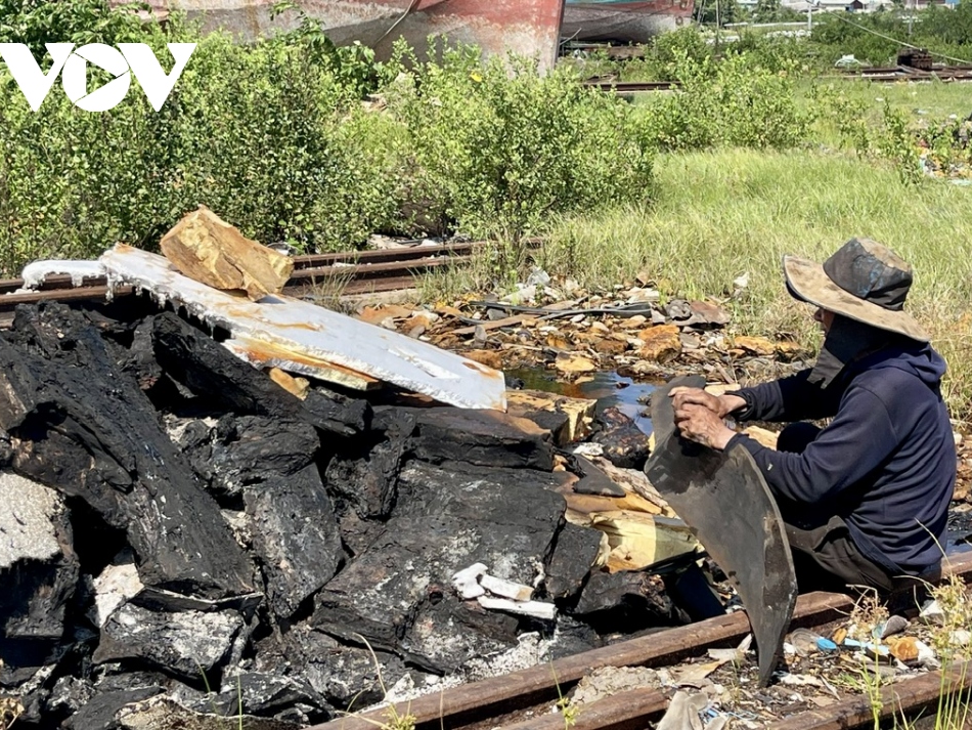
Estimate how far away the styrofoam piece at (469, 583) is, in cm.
445.3
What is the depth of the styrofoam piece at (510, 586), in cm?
442.2
